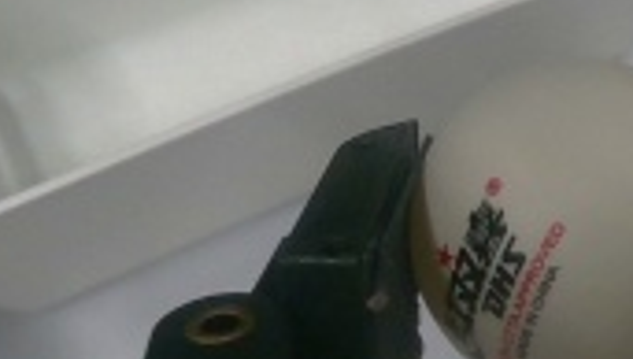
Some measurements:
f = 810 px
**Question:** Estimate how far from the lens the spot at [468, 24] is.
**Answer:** 22.8 centimeters.

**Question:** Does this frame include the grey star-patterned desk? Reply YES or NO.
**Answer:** NO.

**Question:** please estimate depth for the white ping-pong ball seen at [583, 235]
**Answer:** 7.6 centimeters.

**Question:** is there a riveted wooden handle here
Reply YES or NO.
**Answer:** NO.

